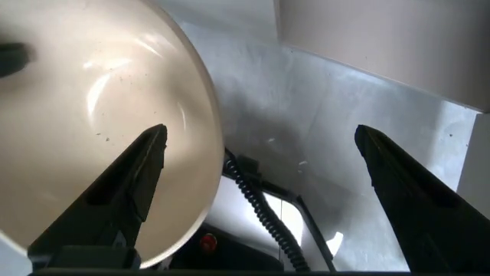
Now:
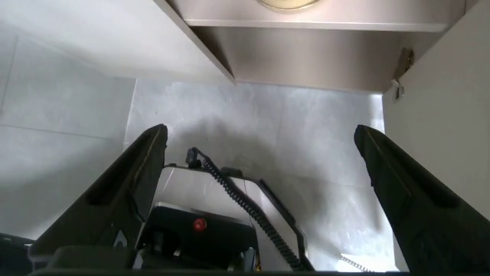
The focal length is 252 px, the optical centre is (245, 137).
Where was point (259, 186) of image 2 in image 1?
[297, 206]
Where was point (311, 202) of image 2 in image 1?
[332, 212]
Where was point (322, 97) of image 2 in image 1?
[381, 89]
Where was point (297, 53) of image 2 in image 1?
[379, 23]
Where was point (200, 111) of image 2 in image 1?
[214, 70]
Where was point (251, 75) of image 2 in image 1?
[304, 40]
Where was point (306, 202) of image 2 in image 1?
[326, 211]
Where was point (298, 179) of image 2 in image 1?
[325, 182]
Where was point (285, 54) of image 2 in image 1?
[362, 20]
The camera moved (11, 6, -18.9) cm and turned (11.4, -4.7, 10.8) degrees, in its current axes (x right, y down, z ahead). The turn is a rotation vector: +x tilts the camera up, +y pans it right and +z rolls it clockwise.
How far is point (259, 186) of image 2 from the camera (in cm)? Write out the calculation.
Match in image 1: (297, 206)
Lens distortion: small
With the camera's turn undone = (297, 206) rotated by (-11.4, 4.7, -10.8) degrees = (342, 251)
Parallax in x = 342 - 259 = 83 px
Pixels from centre = 342 - 245 = 97 px
Depth = (focal length * move right - pixels from centre * move ahead) / parallax = (252 * 11 - 97 * (-18.9)) / 83 = (2772 - (-1833.3)) / 83 = 4605.3 / 83 = 55.5 cm
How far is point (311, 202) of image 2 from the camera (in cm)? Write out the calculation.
Match in image 1: (332, 212)
Lens distortion: small
With the camera's turn undone = (332, 212) rotated by (-11.4, 4.7, -10.8) degrees = (383, 252)
Parallax in x = 383 - 311 = 72 px
Pixels from centre = 383 - 245 = 138 px
Depth = (focal length * move right - pixels from centre * move ahead) / parallax = (252 * 11 - 138 * (-18.9)) / 72 = (2772 - (-2608.2)) / 72 = 5380.2 / 72 = 74.7 cm
